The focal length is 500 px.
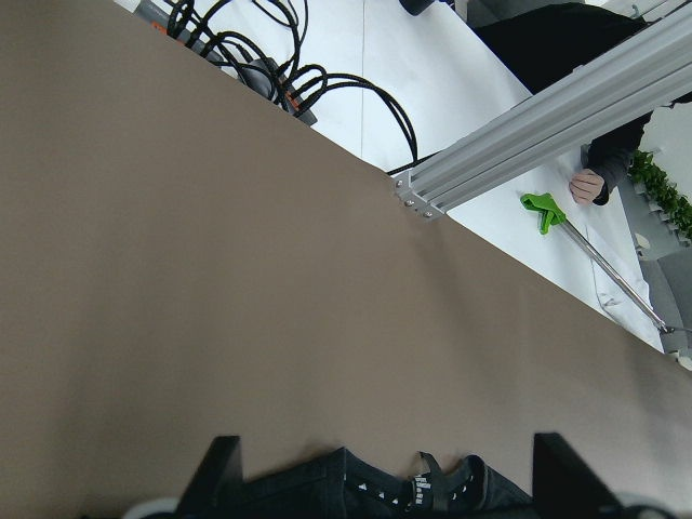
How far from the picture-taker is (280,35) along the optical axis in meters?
0.637

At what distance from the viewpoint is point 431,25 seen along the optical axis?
1.000 meters

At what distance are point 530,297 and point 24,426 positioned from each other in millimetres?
641

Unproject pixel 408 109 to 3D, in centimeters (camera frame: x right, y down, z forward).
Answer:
(10.0, -24.7, 81.4)

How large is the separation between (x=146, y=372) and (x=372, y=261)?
0.264m

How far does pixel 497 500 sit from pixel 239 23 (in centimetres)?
59.3

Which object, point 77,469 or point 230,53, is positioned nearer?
point 77,469

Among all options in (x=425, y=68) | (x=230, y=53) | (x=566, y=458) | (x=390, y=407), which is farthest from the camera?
(x=425, y=68)

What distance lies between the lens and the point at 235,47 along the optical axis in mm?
561

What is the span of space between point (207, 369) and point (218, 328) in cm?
3.2

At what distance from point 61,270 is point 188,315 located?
0.084m

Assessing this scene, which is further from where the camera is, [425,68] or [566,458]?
[425,68]

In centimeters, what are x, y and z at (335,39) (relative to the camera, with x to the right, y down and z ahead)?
(-1.5, -32.1, 72.5)

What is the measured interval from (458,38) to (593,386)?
0.757 metres

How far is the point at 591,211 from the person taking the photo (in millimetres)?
1331

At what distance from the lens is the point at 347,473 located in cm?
39.5

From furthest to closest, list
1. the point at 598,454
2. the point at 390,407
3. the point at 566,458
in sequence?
1. the point at 598,454
2. the point at 390,407
3. the point at 566,458

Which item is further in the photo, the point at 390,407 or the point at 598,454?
the point at 598,454

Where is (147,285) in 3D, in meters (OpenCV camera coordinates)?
(-0.133, 0.016, 0.336)

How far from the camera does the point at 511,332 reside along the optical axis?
0.660 m

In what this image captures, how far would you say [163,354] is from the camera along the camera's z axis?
325mm

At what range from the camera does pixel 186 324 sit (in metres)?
0.345

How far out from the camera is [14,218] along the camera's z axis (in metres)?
0.293
